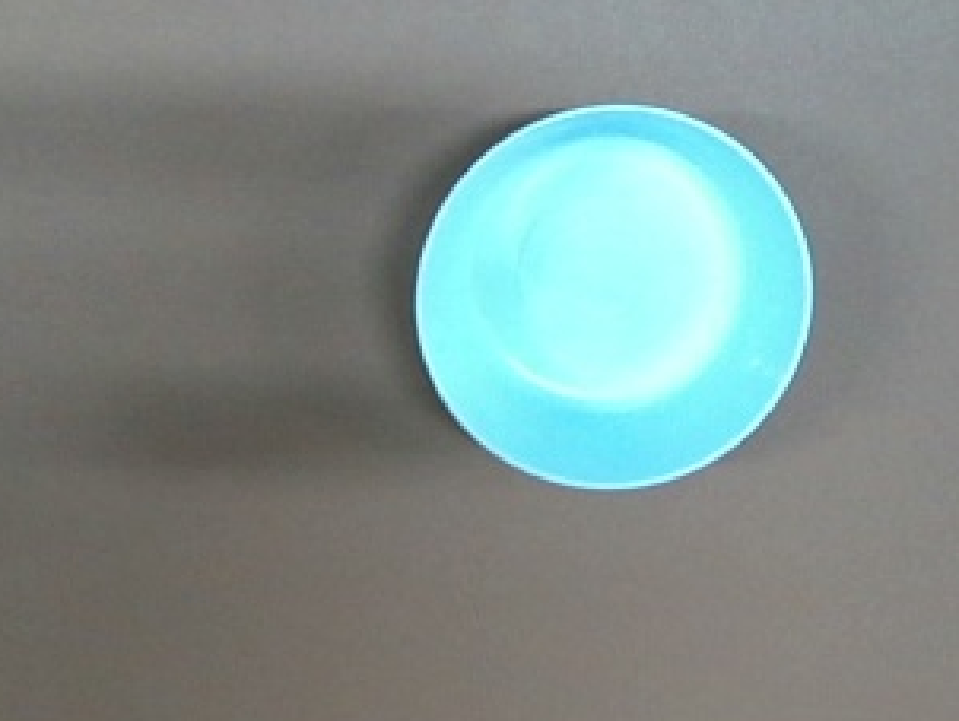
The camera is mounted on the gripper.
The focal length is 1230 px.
How wide should I open the fingers to get around the blue bowl? 12.8 cm
What distance separates the blue bowl from the camera? 42.0 cm
